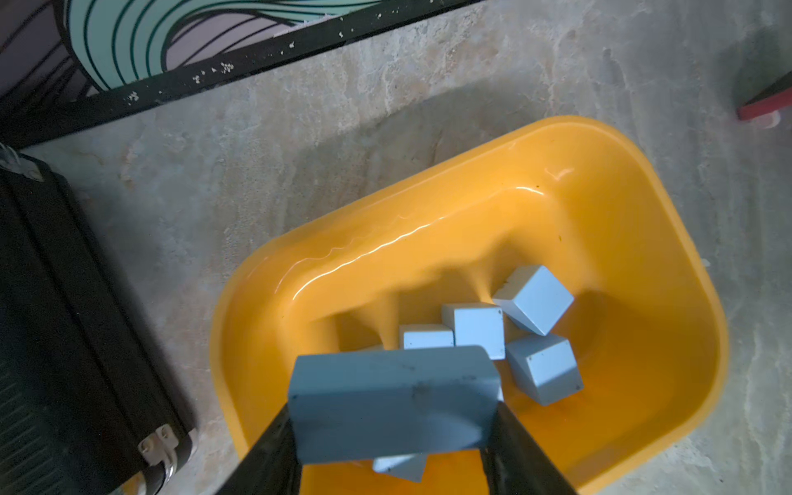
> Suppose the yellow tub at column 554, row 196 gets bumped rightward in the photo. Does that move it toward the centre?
no
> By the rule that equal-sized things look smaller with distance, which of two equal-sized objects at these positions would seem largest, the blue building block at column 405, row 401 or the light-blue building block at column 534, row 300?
the blue building block
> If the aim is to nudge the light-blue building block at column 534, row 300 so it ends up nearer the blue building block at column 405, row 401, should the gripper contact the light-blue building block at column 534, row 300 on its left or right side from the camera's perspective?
right
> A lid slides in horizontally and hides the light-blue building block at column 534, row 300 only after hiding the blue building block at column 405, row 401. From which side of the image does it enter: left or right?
left
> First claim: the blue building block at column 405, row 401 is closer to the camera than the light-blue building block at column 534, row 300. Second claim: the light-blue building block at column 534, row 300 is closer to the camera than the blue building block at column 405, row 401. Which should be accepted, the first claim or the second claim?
the first claim
